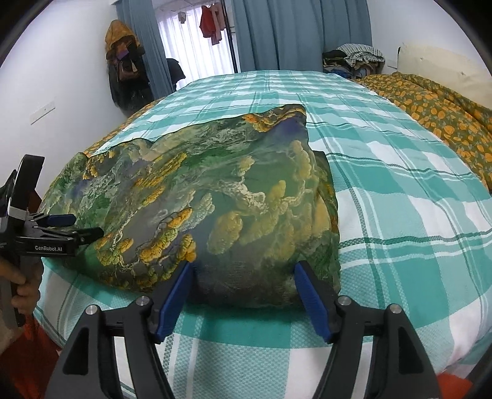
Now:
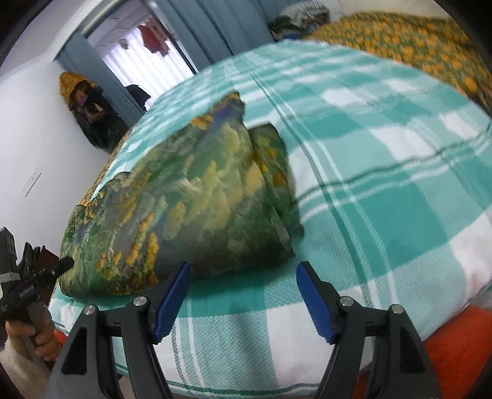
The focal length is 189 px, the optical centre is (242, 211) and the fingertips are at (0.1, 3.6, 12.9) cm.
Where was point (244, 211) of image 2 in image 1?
[308, 252]
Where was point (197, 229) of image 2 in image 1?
[255, 254]
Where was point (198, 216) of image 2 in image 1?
[259, 239]
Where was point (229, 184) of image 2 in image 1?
[299, 215]
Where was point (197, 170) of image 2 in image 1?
[257, 179]
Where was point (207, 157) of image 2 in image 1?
[272, 170]
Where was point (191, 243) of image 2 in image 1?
[244, 267]
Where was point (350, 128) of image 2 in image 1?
[393, 188]
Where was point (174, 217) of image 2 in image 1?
[224, 227]
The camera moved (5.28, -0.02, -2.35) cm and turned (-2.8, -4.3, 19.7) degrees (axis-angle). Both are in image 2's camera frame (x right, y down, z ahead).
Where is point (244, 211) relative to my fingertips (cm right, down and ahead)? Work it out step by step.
Match in image 1: (308, 252)
Lens distortion: small
Without the rotation = (308, 252) rotated by (2.8, 4.3, -19.7) degrees = (332, 216)
Disparity in x = 332 - 244 = 88 px
Pixels from centre = 332 - 242 = 90 px
Depth = (focal length * move right - pixels from centre * move ahead) / disparity = (189 * 5.28 - 90 * (-2.35)) / 88 = (997.92 - (-211.5)) / 88 = 1209.42 / 88 = 13.7 cm
Right of the camera = (x - centre x) * depth / focal length = (244 - 242) * 13.7 / 189 = 0.1 cm
Down from the camera = (y - centre y) * depth / focal length = (211 - 211) * 13.7 / 189 = 0.0 cm
Offset = (right, down, depth) - fingertips = (0.1, 0.0, 13.7) - (0.1, 3.6, 12.9) = (0.0, -3.6, 0.8) cm
Between the fingers? no
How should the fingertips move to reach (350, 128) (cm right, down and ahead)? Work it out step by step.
Match in image 1: (393, 188)
Lens distortion: too large to triangulate
Depth by eye ≈ 19.6 cm
Right of the camera ≈ 13.9 cm
Down from the camera ≈ -10.8 cm
Offset = (right, down, depth) - fingertips = (13.9, -10.8, 19.6) - (0.1, 3.6, 12.9) = (13.8, -14.4, 6.7) cm
Between the fingers? no
